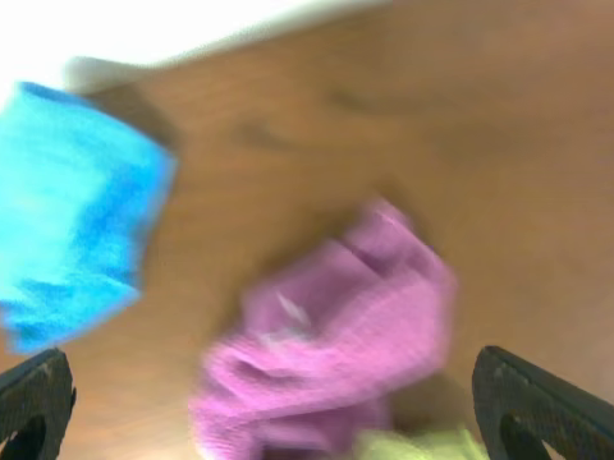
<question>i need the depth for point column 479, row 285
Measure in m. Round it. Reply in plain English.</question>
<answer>I'd say 0.32 m.</answer>
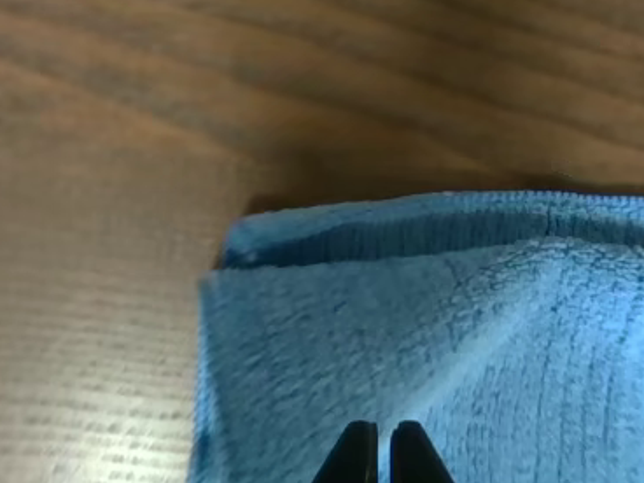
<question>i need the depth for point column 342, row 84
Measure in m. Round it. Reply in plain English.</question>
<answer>I'd say 0.16 m.</answer>
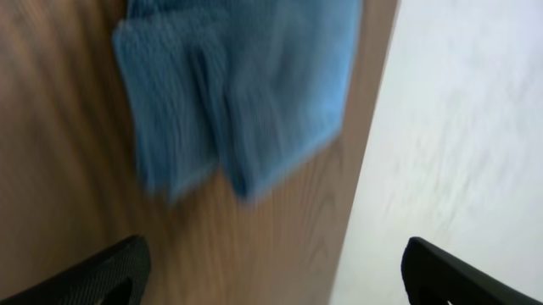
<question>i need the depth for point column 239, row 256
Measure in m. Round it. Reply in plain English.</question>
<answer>I'd say 0.29 m.</answer>
